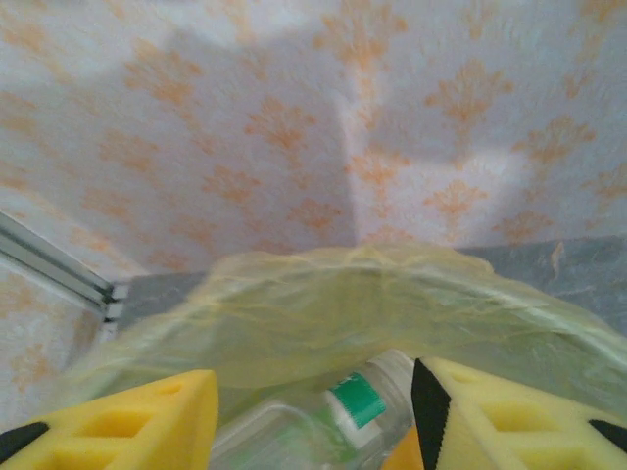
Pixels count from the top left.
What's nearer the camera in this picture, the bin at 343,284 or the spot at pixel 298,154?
bin at 343,284
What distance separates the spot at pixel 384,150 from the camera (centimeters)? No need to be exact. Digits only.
33
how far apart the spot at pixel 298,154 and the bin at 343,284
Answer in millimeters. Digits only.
196
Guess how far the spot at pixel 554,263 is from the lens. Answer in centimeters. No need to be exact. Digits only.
42
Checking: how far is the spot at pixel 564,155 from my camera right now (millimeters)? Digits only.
322
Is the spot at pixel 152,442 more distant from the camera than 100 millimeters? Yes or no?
no
